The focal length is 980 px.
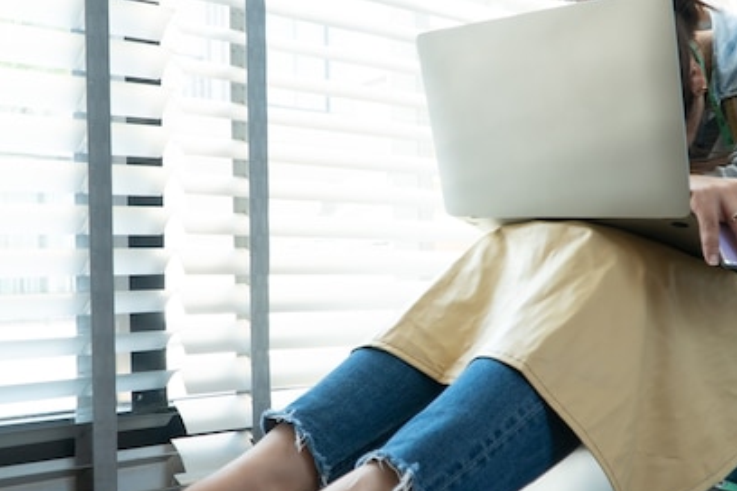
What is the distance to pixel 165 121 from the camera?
4.68ft

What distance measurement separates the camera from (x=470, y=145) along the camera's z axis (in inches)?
44.7

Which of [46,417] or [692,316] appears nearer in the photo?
[692,316]

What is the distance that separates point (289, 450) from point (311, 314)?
2.01ft

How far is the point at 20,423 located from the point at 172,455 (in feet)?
0.73

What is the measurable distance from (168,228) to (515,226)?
0.54 m

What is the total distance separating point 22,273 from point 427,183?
87 centimetres

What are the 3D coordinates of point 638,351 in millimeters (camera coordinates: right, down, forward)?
(271, 106, 980)

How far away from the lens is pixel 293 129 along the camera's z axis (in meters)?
1.63

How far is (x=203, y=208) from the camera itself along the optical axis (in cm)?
156

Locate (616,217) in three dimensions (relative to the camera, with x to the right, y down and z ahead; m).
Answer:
(0.26, -0.03, 1.01)

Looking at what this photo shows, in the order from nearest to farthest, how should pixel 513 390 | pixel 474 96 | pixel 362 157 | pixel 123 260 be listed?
pixel 513 390 < pixel 474 96 < pixel 123 260 < pixel 362 157

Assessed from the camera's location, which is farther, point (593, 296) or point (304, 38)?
point (304, 38)

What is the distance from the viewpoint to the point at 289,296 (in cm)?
154

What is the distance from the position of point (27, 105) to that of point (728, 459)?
93 centimetres

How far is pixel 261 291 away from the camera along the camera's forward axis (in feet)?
4.74

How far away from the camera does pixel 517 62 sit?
1.05m

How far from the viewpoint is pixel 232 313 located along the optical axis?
1.47 metres

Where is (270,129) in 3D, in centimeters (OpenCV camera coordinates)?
(-16, -19, 159)

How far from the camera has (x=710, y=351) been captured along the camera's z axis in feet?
3.46

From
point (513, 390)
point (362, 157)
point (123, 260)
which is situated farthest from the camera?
point (362, 157)

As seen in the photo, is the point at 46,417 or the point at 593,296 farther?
the point at 46,417

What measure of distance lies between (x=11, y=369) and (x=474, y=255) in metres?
0.62
